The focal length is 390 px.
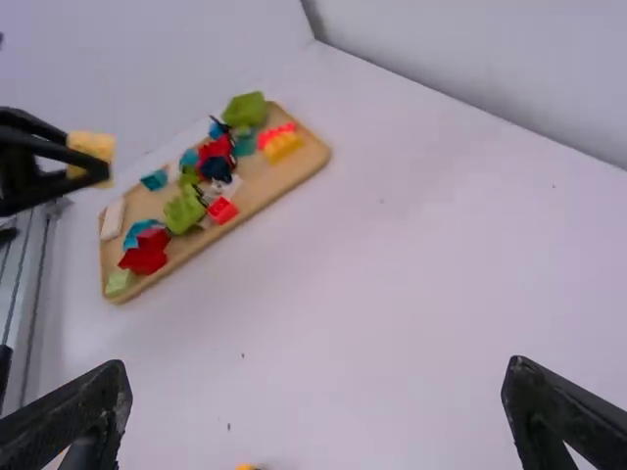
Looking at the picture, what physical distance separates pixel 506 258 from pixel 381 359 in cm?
14.5

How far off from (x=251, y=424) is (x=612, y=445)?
1.071 ft

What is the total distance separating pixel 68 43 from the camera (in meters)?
0.625

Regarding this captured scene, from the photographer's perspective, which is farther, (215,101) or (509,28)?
(215,101)

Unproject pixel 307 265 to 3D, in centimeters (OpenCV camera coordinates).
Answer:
(-0.9, 3.0, 43.3)

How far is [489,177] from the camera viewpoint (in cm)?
41.4

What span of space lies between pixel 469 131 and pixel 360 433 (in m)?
0.366

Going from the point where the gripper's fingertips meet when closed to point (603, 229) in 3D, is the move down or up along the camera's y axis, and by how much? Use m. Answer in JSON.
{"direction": "up", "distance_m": 0.043}

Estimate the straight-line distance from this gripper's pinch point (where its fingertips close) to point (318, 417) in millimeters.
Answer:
255

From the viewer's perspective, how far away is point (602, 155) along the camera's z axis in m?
0.394

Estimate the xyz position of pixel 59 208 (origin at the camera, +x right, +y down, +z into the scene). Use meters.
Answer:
(-0.517, -0.064, 0.770)

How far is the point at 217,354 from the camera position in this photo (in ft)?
1.323

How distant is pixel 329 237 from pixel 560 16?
306mm

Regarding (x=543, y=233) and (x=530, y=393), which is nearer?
(x=530, y=393)

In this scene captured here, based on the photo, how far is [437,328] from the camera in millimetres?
331

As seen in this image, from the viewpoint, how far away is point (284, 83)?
0.753 m

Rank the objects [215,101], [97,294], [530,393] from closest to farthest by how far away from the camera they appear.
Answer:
1. [530,393]
2. [97,294]
3. [215,101]

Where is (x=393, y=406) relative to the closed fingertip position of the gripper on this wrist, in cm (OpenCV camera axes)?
(6.2, 9.9, 21.0)

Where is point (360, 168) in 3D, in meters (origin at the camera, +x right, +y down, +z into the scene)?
(0.059, -0.093, 0.505)

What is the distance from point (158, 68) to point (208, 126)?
134 millimetres

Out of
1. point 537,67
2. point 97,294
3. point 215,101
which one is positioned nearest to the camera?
point 537,67

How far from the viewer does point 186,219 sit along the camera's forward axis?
1.727 feet

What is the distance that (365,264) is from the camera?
403 millimetres

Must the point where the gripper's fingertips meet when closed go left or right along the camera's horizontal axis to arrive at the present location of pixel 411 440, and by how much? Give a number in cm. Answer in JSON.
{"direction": "right", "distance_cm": 7.2}

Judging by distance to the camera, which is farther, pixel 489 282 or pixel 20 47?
pixel 20 47

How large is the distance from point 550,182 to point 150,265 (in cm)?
48.3

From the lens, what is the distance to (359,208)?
18.10 inches
